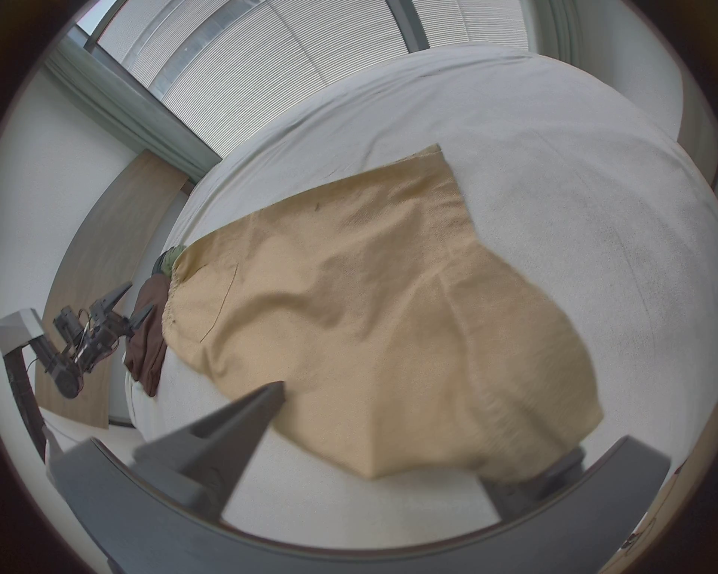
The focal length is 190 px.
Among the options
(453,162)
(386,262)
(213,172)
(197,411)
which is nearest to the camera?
(386,262)

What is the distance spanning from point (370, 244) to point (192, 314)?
248 millimetres

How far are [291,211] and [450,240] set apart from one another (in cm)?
17.4

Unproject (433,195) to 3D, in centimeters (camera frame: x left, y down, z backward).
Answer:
(-6.3, -7.7, -14.8)

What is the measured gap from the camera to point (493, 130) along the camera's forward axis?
153mm

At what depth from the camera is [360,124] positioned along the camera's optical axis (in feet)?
0.924

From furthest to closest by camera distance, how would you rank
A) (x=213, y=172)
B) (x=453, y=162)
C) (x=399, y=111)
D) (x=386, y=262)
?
(x=213, y=172) → (x=399, y=111) → (x=453, y=162) → (x=386, y=262)

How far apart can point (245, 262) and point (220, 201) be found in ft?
1.370

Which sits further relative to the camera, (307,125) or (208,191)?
(208,191)

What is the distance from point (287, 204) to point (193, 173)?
1.419 m

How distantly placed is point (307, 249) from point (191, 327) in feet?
0.615

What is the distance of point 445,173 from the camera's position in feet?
0.490

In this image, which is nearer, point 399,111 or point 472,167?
point 472,167

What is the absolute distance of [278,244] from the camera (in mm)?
203

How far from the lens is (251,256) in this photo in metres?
0.215

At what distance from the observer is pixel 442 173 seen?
0.492ft

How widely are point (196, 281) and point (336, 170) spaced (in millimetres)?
275

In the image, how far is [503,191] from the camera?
12.6cm

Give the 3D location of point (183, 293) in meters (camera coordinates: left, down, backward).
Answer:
(0.281, 0.009, -0.246)

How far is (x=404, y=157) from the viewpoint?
185 mm

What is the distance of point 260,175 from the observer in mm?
378

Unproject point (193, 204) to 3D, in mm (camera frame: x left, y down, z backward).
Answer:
(798, -398, -717)

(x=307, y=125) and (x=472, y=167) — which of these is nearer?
(x=472, y=167)
